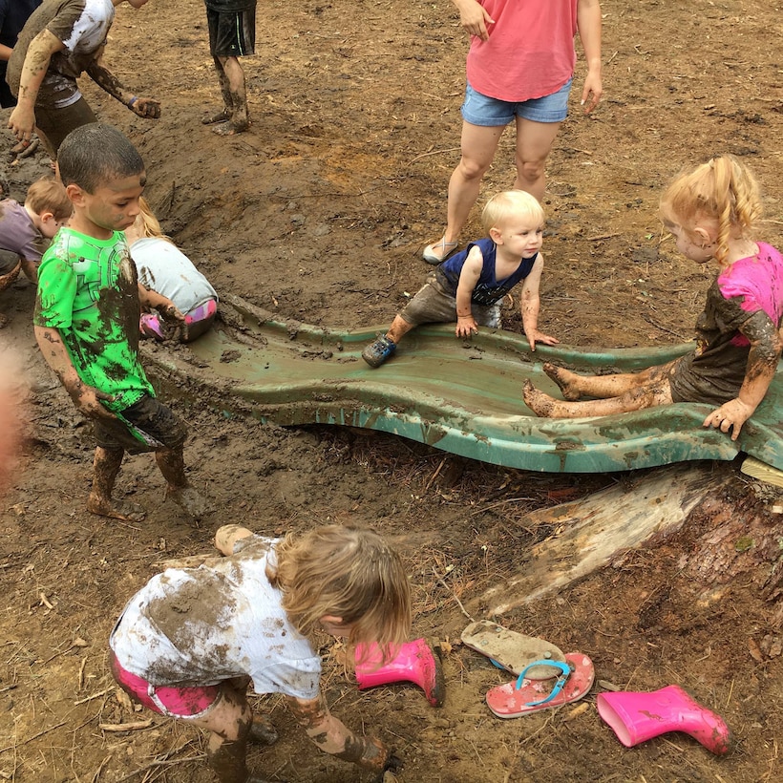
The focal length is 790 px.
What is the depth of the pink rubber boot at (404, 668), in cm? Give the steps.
Edges: (354, 672), (442, 672)
Actual size ≈ 31.4 cm
Apparent size = 442 - 354 = 88 px
Depth = focal length × actual size / apparent size = 790 × 31.4 / 88 = 281.9 cm
